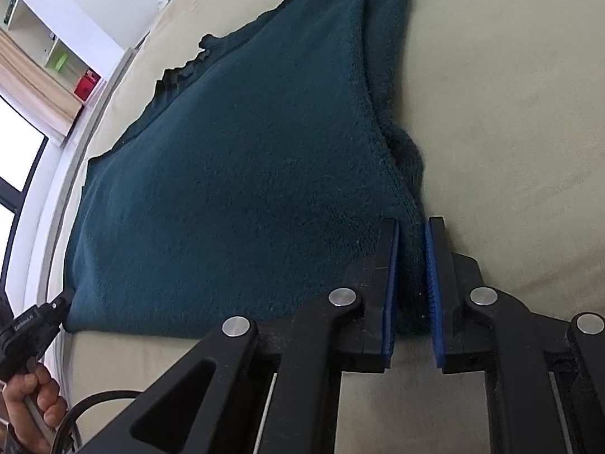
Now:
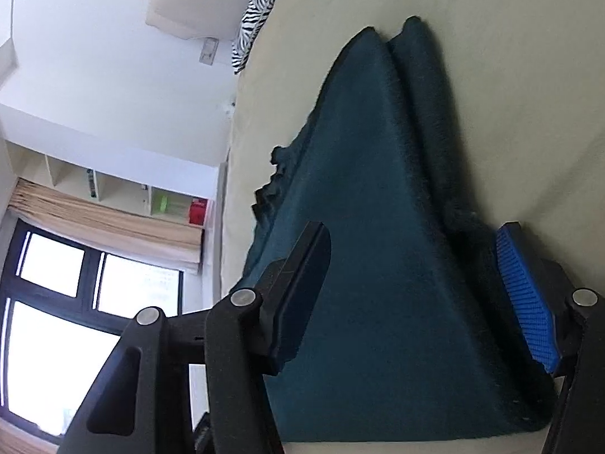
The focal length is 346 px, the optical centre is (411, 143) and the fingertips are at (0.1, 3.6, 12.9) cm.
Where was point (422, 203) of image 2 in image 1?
[363, 106]
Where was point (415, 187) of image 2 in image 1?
[359, 93]
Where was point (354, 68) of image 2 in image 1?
out of view
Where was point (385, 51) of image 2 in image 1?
out of view
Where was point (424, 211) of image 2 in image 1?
[362, 112]
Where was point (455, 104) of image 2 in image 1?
[407, 45]
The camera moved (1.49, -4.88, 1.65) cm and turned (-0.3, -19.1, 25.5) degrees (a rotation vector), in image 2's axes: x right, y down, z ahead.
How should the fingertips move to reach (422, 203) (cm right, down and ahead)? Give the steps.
In image 1: (363, 106)
Lens distortion: small
With the camera's turn undone = (363, 106) rotated by (0.3, 19.1, -25.5) degrees = (464, 103)
Parallax in y = 103 - 203 = -100 px
Pixels from centre = 103 - 143 = -40 px
Depth = (focal length × move down - pixels from centre × move ahead) / parallax = (346 × (-4.88) - (-40) × 1.65) / (-100) = (-1688.48 - (-66)) / (-100) = -1622.48 / (-100) = 16.2 cm
Right of the camera = (x - centre x) × depth / focal length = (422 - 411) × 16.2 / 346 = 0.5 cm
Down from the camera = (y - centre y) × depth / focal length = (203 - 143) × 16.2 / 346 = 2.8 cm
Offset = (right, down, depth) - fingertips = (0.5, 2.8, 16.2) - (0.1, 3.6, 12.9) = (0.4, -0.8, 3.3) cm
Would the fingertips close on that exact spot? no
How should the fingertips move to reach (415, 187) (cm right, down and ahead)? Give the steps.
In image 1: (359, 93)
Lens distortion: small
With the camera's turn undone = (359, 93) rotated by (0.3, 19.1, -25.5) degrees = (455, 93)
Parallax in y = 93 - 187 = -94 px
Pixels from centre = 93 - 143 = -50 px
Depth = (focal length × move down - pixels from centre × move ahead) / parallax = (346 × (-4.88) - (-50) × 1.65) / (-94) = (-1688.48 - (-82.5)) / (-94) = -1605.98 / (-94) = 17.1 cm
Right of the camera = (x - centre x) × depth / focal length = (415 - 411) × 17.1 / 346 = 0.2 cm
Down from the camera = (y - centre y) × depth / focal length = (187 - 143) × 17.1 / 346 = 2.2 cm
Offset = (right, down, depth) - fingertips = (0.2, 2.2, 17.1) - (0.1, 3.6, 12.9) = (0.1, -1.4, 4.2) cm
Would the fingertips close on that exact spot? no
